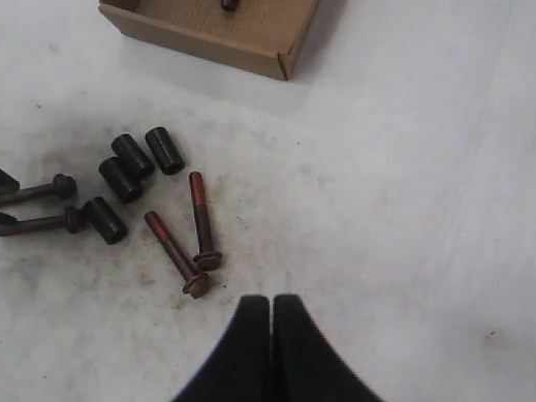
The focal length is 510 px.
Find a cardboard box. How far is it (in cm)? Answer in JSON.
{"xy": [164, 6], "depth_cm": 42.6}
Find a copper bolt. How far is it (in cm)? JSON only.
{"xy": [197, 281], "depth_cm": 34.7}
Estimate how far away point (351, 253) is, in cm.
34.9
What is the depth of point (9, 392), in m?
0.361
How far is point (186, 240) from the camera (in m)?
0.370
